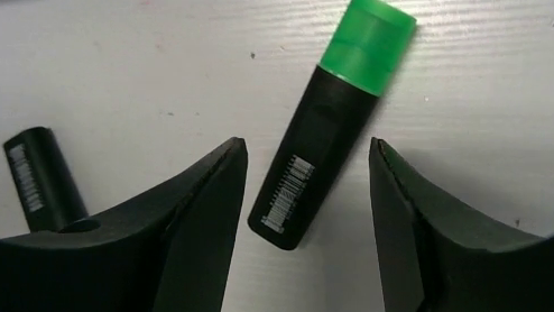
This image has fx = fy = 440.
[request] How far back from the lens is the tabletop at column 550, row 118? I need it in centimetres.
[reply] 16.0 cm.
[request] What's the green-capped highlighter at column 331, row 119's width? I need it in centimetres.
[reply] 2.6 cm.
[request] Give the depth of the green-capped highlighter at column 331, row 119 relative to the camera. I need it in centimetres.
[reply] 16.5 cm.
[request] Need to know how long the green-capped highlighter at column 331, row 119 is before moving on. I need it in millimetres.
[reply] 104 mm.
